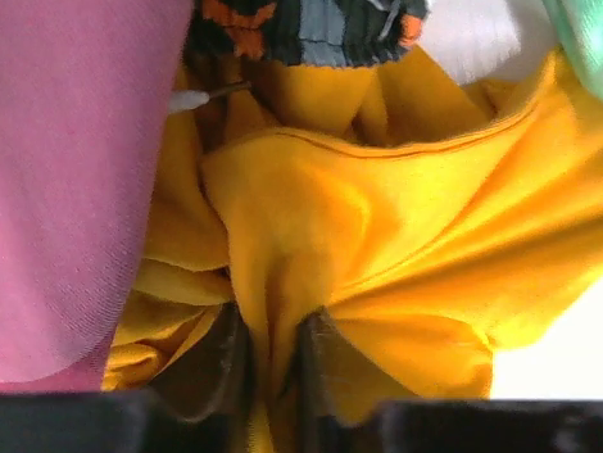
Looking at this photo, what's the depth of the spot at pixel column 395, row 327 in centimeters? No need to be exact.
About 14 cm
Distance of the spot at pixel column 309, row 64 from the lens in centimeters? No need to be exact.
About 12 cm
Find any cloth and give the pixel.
column 421, row 229
